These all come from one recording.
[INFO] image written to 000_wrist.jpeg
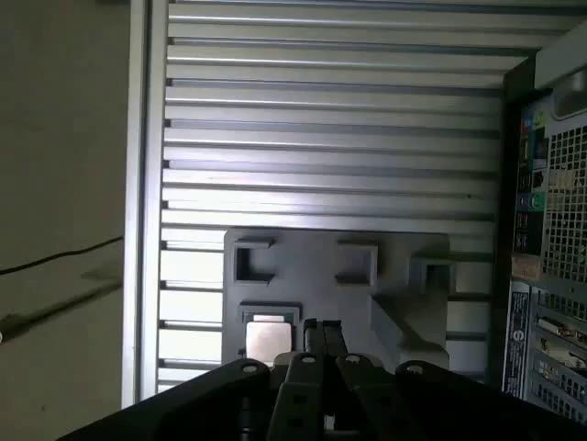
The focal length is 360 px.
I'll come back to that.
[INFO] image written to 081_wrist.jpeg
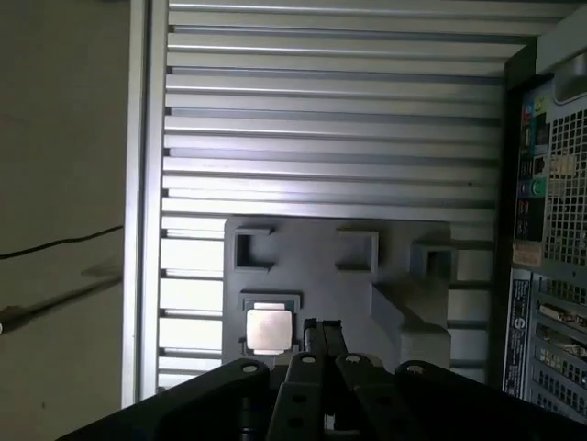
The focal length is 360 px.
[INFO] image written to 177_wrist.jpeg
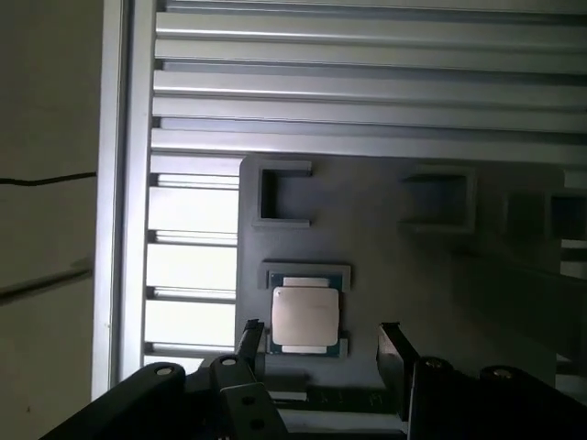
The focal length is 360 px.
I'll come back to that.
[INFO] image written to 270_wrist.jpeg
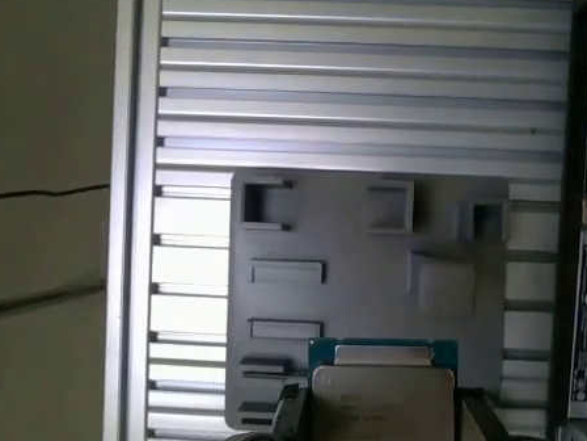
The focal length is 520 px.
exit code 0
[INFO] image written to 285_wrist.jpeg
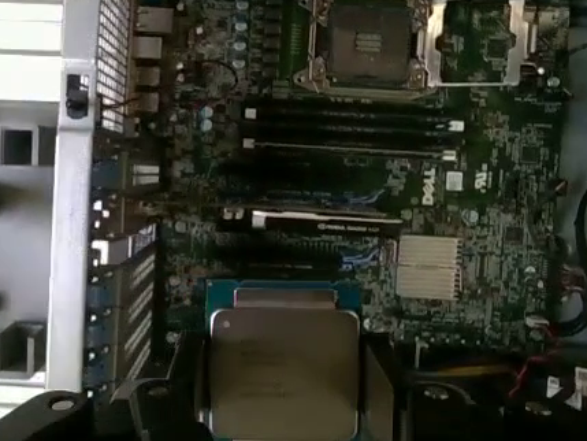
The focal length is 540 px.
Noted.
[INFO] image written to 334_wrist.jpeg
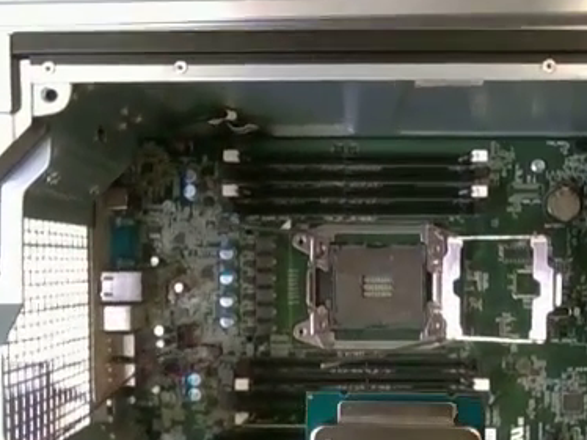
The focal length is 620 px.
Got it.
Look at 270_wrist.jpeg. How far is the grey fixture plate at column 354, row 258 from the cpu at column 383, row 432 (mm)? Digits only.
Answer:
257
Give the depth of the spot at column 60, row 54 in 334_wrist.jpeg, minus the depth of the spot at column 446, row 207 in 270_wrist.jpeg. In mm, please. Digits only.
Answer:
-152
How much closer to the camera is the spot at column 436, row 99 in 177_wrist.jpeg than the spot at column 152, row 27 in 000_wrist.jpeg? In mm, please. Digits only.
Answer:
107
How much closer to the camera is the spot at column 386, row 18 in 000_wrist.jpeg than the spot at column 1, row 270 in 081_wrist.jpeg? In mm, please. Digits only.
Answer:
845
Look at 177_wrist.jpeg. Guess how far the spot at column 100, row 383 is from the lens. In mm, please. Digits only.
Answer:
254
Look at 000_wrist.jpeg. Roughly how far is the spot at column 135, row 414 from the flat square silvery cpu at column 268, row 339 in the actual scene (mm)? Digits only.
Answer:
261
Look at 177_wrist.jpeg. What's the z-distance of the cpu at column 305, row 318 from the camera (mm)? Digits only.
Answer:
230
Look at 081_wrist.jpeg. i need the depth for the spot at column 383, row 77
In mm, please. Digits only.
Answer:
348
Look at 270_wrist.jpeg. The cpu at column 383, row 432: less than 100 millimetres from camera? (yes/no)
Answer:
no
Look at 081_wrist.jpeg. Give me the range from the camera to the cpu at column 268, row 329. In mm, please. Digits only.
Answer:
337
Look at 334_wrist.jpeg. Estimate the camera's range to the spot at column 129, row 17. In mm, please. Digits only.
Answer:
244
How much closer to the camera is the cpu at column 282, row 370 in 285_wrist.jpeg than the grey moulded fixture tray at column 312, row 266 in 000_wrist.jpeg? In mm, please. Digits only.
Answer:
191
